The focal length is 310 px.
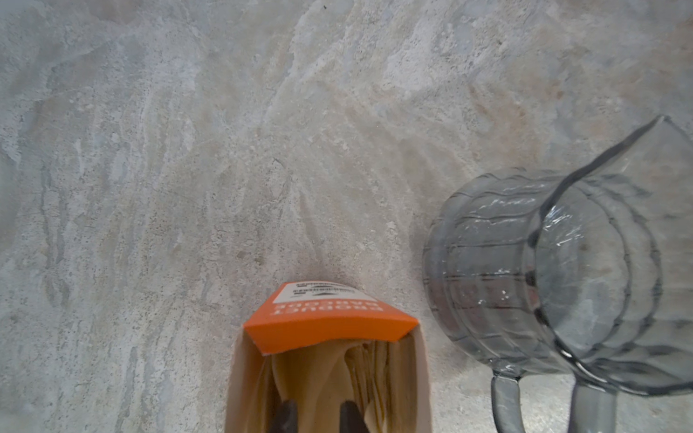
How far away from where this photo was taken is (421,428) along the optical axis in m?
0.10

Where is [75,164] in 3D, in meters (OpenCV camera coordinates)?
(-0.202, -0.036, 0.218)

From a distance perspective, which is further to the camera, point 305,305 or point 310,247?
point 310,247

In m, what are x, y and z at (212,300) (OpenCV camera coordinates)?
(-0.093, 0.054, 0.205)

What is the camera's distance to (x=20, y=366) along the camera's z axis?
19.9 cm

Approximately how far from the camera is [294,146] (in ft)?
0.72

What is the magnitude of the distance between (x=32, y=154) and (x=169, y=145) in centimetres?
10.9

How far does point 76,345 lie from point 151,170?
0.417 feet

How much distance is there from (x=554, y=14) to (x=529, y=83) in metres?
0.05

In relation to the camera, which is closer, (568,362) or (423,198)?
(568,362)

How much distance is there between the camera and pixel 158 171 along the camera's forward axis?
217 mm

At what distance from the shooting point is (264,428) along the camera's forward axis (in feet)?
0.32

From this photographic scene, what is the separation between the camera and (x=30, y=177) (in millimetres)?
217

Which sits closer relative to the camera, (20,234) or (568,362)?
(568,362)

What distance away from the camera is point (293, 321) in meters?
0.09

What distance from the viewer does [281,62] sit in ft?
0.75

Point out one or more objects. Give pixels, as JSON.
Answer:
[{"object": "grey glass pitcher", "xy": [582, 279]}, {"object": "brown coffee filter", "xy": [317, 376]}]

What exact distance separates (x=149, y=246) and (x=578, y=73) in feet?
1.02
